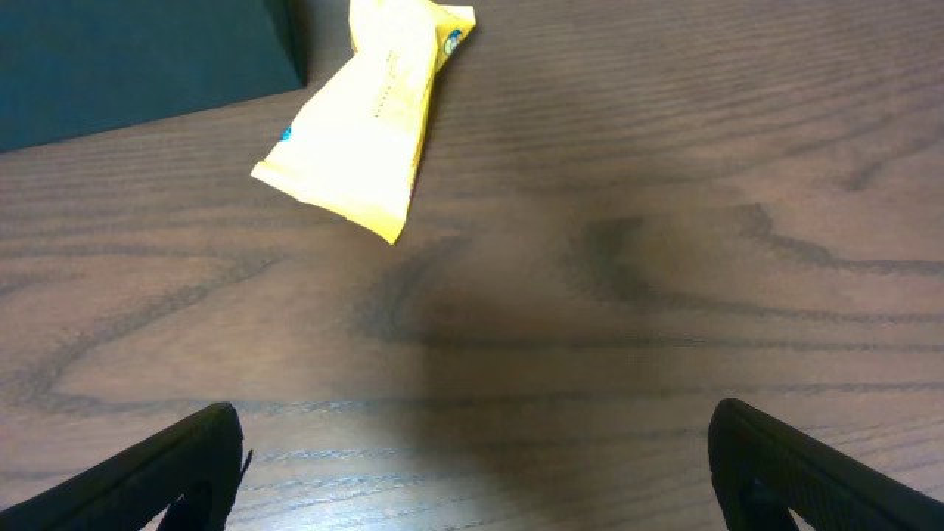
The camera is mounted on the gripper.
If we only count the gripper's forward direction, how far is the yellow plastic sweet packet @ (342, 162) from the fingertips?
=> approx. 0.131 metres
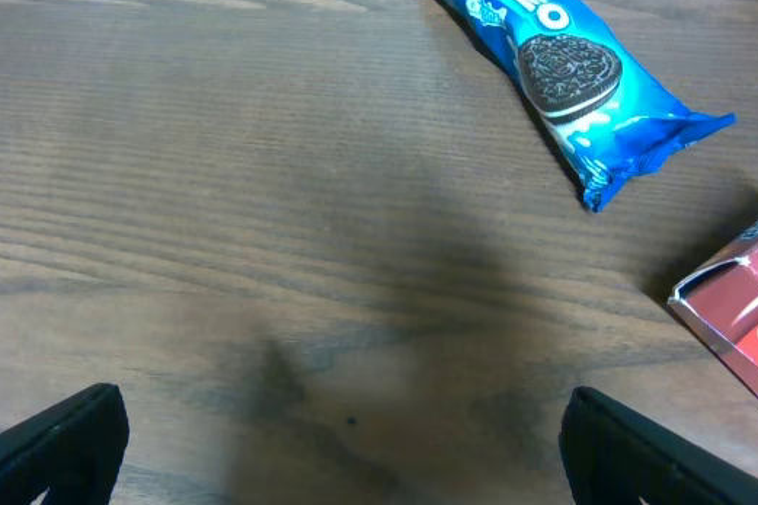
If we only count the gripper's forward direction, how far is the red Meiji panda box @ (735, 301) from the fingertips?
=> approx. 0.053 metres
